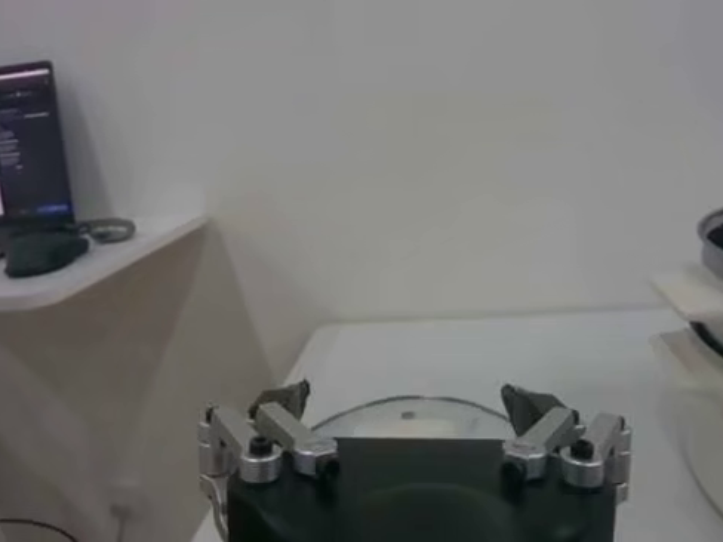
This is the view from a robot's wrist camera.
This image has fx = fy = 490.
### Determine whether the surface at <190, 409> is located at a distance greater than 530 millimeters from the camera.
yes

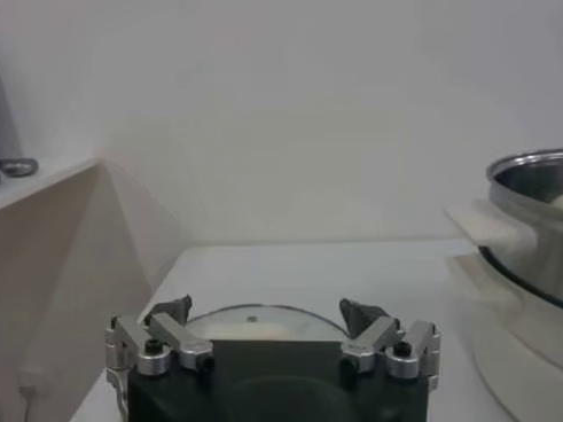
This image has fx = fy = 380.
### Determine whether the surface at <86, 291> is located at a distance greater than 400 millimeters from the camera.
yes

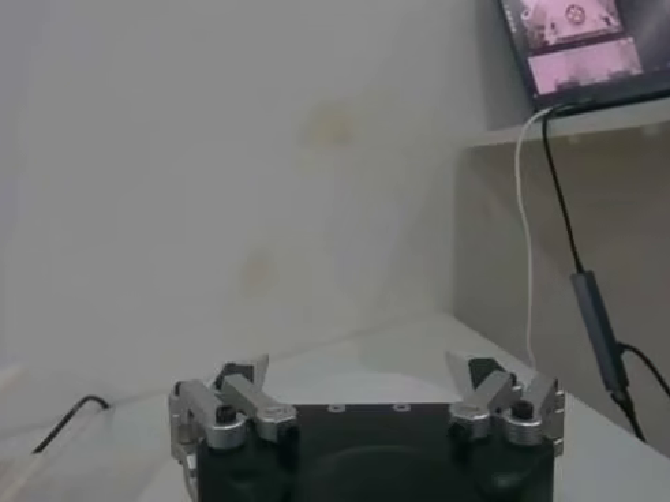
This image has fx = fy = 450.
### Determine whether the surface at <23, 123> is located at a distance greater than 1000 millimeters from the camera.
no

